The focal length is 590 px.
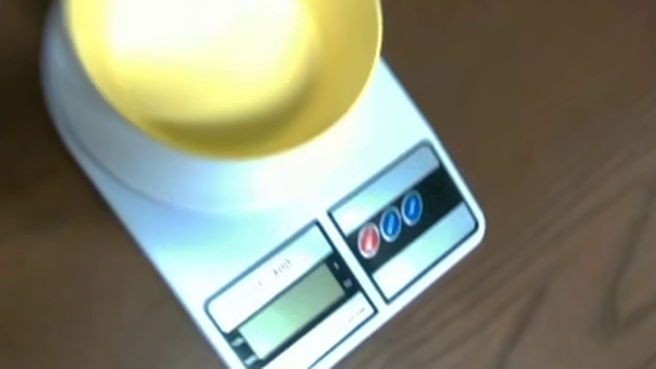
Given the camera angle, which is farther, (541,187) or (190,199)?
(541,187)

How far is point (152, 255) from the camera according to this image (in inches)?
10.00

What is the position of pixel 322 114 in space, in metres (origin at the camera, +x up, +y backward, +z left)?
(0.027, -0.237, 0.003)

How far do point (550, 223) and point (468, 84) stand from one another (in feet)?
0.302

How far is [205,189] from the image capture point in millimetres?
254

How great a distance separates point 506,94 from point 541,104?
0.023m

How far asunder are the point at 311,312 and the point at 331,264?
0.080ft

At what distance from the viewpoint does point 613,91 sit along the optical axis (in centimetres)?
37.5

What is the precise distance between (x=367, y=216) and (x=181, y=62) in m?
0.112

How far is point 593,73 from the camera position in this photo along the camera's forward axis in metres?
0.373

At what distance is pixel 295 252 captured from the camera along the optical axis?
274mm

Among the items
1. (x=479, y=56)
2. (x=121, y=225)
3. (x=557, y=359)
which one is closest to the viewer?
(x=121, y=225)

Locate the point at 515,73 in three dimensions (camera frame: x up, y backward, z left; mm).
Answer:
(64, -356, -109)

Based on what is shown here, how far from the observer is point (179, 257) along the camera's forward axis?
25.7cm

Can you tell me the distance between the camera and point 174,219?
259mm

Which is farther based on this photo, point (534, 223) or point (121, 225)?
point (534, 223)

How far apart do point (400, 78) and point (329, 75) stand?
9.2 cm

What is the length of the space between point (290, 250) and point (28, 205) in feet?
0.404

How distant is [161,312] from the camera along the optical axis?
0.270m

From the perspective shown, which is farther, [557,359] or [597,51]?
[597,51]

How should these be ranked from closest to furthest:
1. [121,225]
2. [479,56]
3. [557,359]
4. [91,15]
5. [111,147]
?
[91,15], [111,147], [121,225], [557,359], [479,56]

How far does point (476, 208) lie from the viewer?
31.4 centimetres

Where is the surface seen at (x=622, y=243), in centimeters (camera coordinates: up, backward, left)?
(-3.5, -35.3, -17.3)
